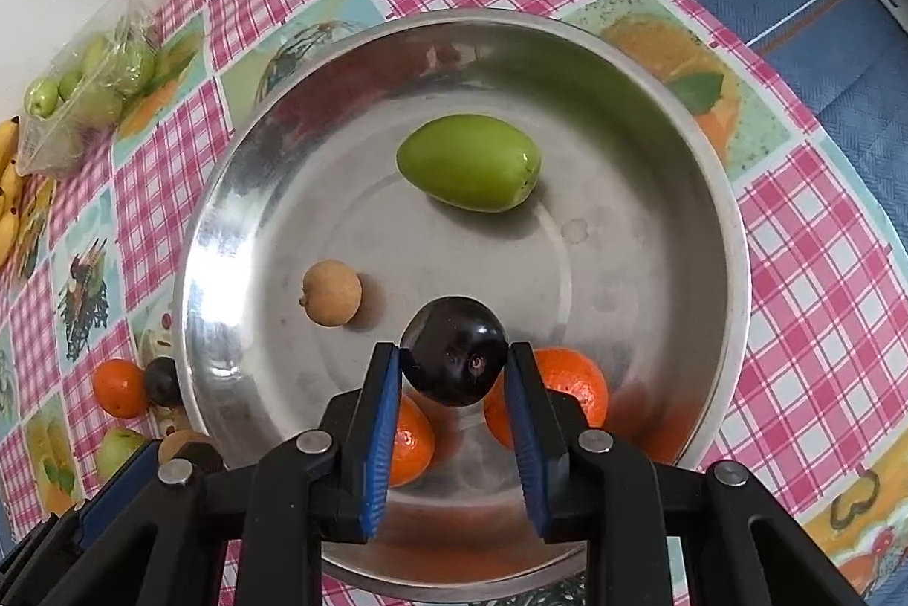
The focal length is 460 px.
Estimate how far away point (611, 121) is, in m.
0.17
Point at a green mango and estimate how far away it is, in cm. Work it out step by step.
Location: (476, 163)
Endpoints: (453, 204), (484, 116)
Apparent size = sqrt((484 - 453)**2 + (204 - 116)**2) = 93 px
True size ~ 3.5 cm
Distance from the camera = focal length * true size / apparent size = 460 * 3.5 / 93 = 17.3 cm
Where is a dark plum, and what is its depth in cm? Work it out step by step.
Location: (455, 344)
Endpoints: (427, 396), (479, 302)
Apparent size = sqrt((479 - 427)**2 + (396 - 302)**2) = 107 px
True size ~ 2.9 cm
Distance from the camera = focal length * true size / apparent size = 460 * 2.9 / 107 = 12.5 cm
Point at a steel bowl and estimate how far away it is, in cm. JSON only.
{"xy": [620, 260], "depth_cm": 16.5}
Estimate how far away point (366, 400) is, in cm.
9.2
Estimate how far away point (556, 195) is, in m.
0.18
